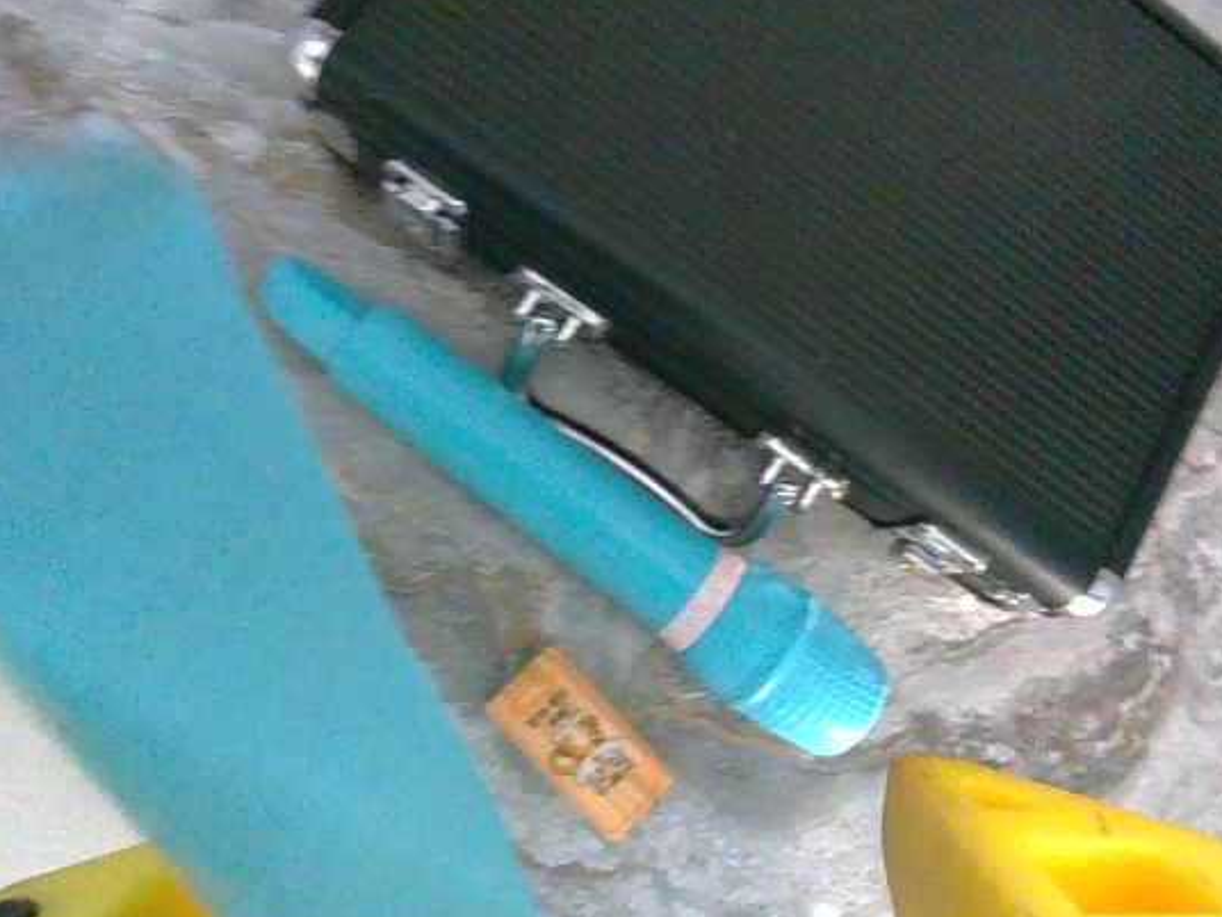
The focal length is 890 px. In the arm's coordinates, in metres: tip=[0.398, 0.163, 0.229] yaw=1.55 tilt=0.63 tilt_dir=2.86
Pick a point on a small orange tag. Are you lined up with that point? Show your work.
Small orange tag: pixel (580, 744)
Where the gripper would land if lowered straight down: (545, 681)
Error right in the picture ≈ 0.011 m
Error up in the picture ≈ -0.020 m
Picture right, in the arm's axes = (cos(yaw), sin(yaw)) = (cos(1.55), sin(1.55)) = (0.021, 1.000)
Picture up, in the arm's axes = (-sin(yaw), cos(yaw)) = (-1.000, 0.021)
Move = error right · picture right + error up · picture up = 0.011 · (0.021, 1.000) + (-0.020) · (-1.000, 0.021) = (0.020, 0.011) m
New position = tip + move = (0.398, 0.163) + (0.020, 0.011) = (0.418, 0.174) m
Distance to move = √(0.020² + 0.011²) = 0.023 m
Lined up (within 0.02 m)? 0.023 ≥ 0.02, so no
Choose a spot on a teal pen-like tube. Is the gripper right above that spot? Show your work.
Teal pen-like tube: pixel (580, 512)
Where the gripper would land if lowered straight down: (545, 681)
Error right in the picture ≈ 0.009 m
Error up in the picture ≈ 0.052 m
Picture right, in the arm's axes = (cos(yaw), sin(yaw)) = (cos(1.55), sin(1.55)) = (0.021, 1.000)
Picture up, in the arm's axes = (-sin(yaw), cos(yaw)) = (-1.000, 0.021)
Move = error right · picture right + error up · picture up = 0.009 · (0.021, 1.000) + 0.052 · (-1.000, 0.021) = (-0.052, 0.010) m
New position = tip + move = (0.398, 0.163) + (-0.052, 0.010) = (0.346, 0.173) m
Distance to move = √((-0.052)² + 0.010²) = 0.053 m
Lined up (within 0.02 m)? 0.053 ≥ 0.02, so no
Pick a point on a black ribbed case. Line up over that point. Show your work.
Black ribbed case: pixel (833, 192)
Where the gripper would land if lowered straight down: (545, 681)
Error right in the picture ≈ 0.083 m
Error up in the picture ≈ 0.146 m
Picture right, in the arm's axes = (cos(yaw), sin(yaw)) = (cos(1.55), sin(1.55)) = (0.021, 1.000)
Picture up, in the arm's axes = (-sin(yaw), cos(yaw)) = (-1.000, 0.021)
Move = error right · picture right + error up · picture up = 0.083 · (0.021, 1.000) + 0.146 · (-1.000, 0.021) = (-0.144, 0.086) m
New position = tip + move = (0.398, 0.163) + (-0.144, 0.086) = (0.254, 0.249) m
Distance to move = √((-0.144)² + 0.086²) = 0.168 m
Lined up before moving (within 0.02 m)? 0.168 ≥ 0.02, so no
